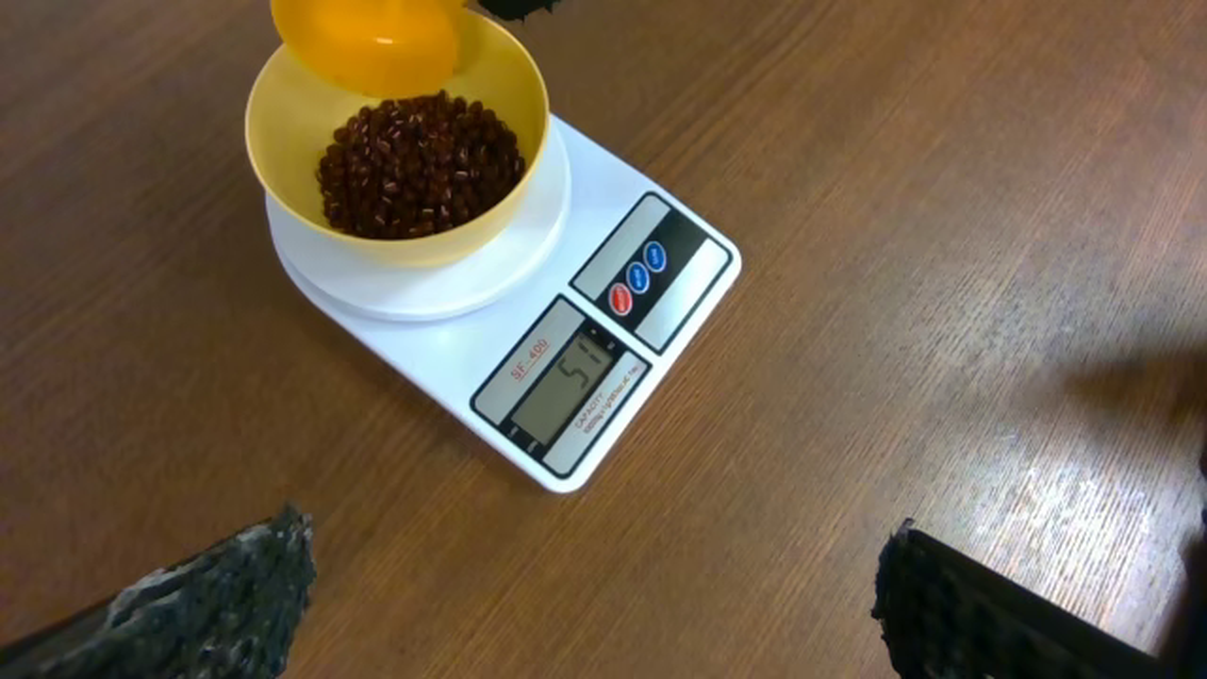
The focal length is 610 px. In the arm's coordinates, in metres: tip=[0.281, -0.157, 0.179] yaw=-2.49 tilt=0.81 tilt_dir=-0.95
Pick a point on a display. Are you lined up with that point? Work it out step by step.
Display: pixel (568, 383)
Going straight down, the gripper lands at: (588, 564)
Offset right in the image ≈ -0.011 m
Offset up in the image ≈ 0.078 m
Image right, in the arm's axes = (cos(yaw), sin(yaw)) = (cos(-2.49), sin(-2.49)) = (-0.795, -0.606)
Image up, in the arm's axes = (-sin(yaw), cos(yaw)) = (0.606, -0.795)
Move = offset right * image right + offset up * image up = -0.011 * (-0.795, -0.606) + 0.078 * (0.606, -0.795) = (0.056, -0.055) m
Goal = tip + move = (0.281, -0.157) + (0.056, -0.055) = (0.337, -0.212) m
Distance to move = sqrt(0.056^2 + (-0.055)^2) = 0.078 m
Lined up (within 0.02 m)? 0.078 >= 0.02, so no
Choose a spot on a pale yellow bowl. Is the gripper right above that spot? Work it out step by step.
Pale yellow bowl: pixel (298, 106)
Going straight down, the gripper lands at: (588, 564)
Offset right in the image ≈ -0.128 m
Offset up in the image ≈ 0.185 m
Image right, in the arm's axes = (cos(yaw), sin(yaw)) = (cos(-2.49), sin(-2.49)) = (-0.795, -0.606)
Image up, in the arm's axes = (-sin(yaw), cos(yaw)) = (0.606, -0.795)
Move = offset right * image right + offset up * image up = -0.128 * (-0.795, -0.606) + 0.185 * (0.606, -0.795) = (0.214, -0.070) m
Goal = tip + move = (0.281, -0.157) + (0.214, -0.070) = (0.495, -0.227) m
Distance to move = sqrt(0.214^2 + (-0.070)^2) = 0.225 m
Lined up (within 0.02 m)? 0.225 >= 0.02, so no
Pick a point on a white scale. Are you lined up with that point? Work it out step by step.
White scale: pixel (538, 332)
Going straight down, the gripper lands at: (588, 564)
Offset right in the image ≈ -0.025 m
Offset up in the image ≈ 0.101 m
Image right, in the arm's axes = (cos(yaw), sin(yaw)) = (cos(-2.49), sin(-2.49)) = (-0.795, -0.606)
Image up, in the arm's axes = (-sin(yaw), cos(yaw)) = (0.606, -0.795)
Move = offset right * image right + offset up * image up = -0.025 * (-0.795, -0.606) + 0.101 * (0.606, -0.795) = (0.081, -0.065) m
Goal = tip + move = (0.281, -0.157) + (0.081, -0.065) = (0.362, -0.222) m
Distance to move = sqrt(0.081^2 + (-0.065)^2) = 0.104 m
Lined up (within 0.02 m)? 0.104 >= 0.02, so no
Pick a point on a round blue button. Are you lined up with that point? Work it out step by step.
Round blue button: pixel (655, 253)
Going straight down, the gripper lands at: (588, 564)
Offset right in the image ≈ 0.030 m
Offset up in the image ≈ 0.145 m
Image right, in the arm's axes = (cos(yaw), sin(yaw)) = (cos(-2.49), sin(-2.49)) = (-0.795, -0.606)
Image up, in the arm's axes = (-sin(yaw), cos(yaw)) = (0.606, -0.795)
Move = offset right * image right + offset up * image up = 0.030 * (-0.795, -0.606) + 0.145 * (0.606, -0.795) = (0.064, -0.133) m
Goal = tip + move = (0.281, -0.157) + (0.064, -0.133) = (0.345, -0.290) m
Distance to move = sqrt(0.064^2 + (-0.133)^2) = 0.148 m
Lined up (within 0.02 m)? 0.148 >= 0.02, so no
